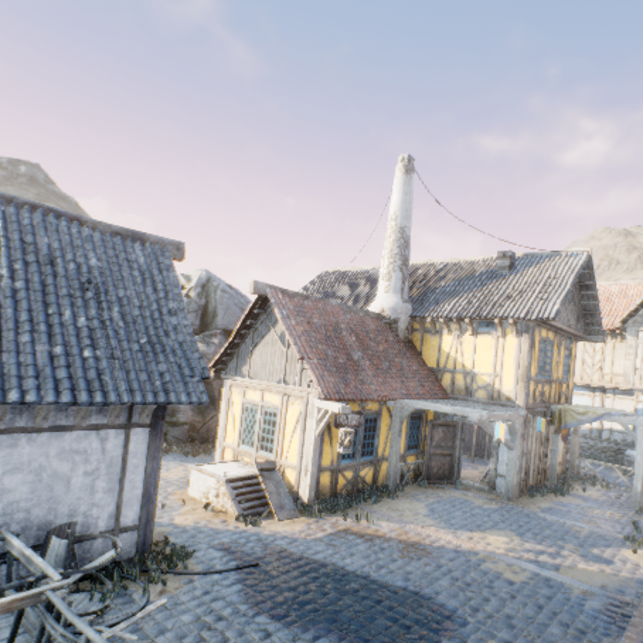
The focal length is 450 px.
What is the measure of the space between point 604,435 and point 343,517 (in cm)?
1866

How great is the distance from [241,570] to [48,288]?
18.8ft

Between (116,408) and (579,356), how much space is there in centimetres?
2376

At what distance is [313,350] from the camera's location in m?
12.5

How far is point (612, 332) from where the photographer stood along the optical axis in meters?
22.5

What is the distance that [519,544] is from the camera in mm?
9994

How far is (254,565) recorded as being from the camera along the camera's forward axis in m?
8.24

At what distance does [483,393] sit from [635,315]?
12.1 metres

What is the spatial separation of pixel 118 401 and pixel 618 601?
30.7ft

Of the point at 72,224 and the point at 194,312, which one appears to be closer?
the point at 72,224

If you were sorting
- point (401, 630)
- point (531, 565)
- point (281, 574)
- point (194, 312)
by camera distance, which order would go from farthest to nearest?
point (194, 312) > point (531, 565) > point (281, 574) > point (401, 630)

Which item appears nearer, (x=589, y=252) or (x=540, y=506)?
(x=540, y=506)

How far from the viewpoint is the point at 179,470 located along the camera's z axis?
1450 cm

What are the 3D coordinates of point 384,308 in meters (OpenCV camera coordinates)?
(2.43, -0.45, 16.90)

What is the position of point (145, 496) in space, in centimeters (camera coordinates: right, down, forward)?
(-308, 313, 825)

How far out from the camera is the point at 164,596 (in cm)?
710

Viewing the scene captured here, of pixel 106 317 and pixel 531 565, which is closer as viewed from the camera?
pixel 106 317

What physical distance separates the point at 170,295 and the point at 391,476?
337 inches

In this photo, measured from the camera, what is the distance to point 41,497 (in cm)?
721

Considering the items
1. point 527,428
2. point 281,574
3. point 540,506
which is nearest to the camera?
point 281,574

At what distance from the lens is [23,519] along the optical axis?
23.1 ft

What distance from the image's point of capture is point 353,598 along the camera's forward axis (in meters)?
7.26

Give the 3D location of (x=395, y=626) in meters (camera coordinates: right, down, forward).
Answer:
(1.14, 4.63, 6.49)
